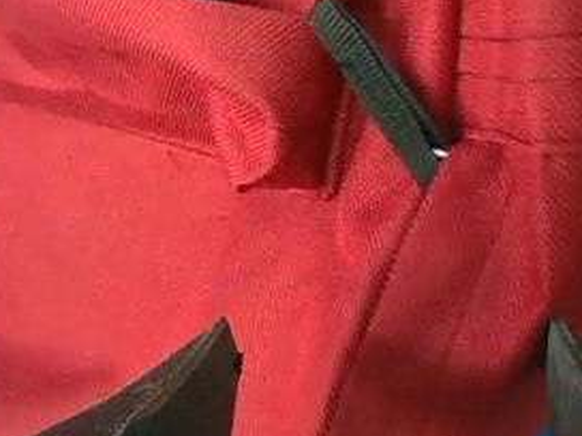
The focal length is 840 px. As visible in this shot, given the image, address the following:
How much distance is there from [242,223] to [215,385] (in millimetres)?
100

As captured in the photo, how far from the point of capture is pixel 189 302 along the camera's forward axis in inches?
9.76

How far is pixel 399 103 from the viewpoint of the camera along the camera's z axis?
162 millimetres

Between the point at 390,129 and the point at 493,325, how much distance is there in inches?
1.77

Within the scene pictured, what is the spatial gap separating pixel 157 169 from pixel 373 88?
0.11m

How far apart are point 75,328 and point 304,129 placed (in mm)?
147

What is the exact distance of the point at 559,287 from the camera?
139mm

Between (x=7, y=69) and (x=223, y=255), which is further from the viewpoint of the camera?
(x=7, y=69)

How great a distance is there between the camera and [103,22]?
0.20m

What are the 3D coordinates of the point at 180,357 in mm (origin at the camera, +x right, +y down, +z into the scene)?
(-16, 21, 131)

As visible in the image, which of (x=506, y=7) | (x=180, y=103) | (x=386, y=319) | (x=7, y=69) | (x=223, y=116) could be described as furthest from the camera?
(x=7, y=69)

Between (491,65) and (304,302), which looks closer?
(491,65)

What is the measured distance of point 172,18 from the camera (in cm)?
18.2

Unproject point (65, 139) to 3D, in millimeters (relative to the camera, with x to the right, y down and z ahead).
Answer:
(-74, -26, 295)

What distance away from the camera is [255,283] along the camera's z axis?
0.22 metres

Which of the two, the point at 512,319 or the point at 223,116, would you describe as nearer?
the point at 512,319

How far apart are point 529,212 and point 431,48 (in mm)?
41

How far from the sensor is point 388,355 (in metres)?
0.16

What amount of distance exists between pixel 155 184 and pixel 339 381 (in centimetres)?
11.8

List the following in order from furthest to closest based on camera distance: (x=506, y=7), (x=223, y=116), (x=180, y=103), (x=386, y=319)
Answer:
(x=180, y=103) > (x=223, y=116) > (x=386, y=319) > (x=506, y=7)

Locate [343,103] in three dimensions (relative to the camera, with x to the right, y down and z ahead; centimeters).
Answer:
(1.2, -2.5, 18.3)

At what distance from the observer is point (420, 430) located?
157 millimetres

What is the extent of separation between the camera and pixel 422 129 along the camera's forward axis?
0.525 feet
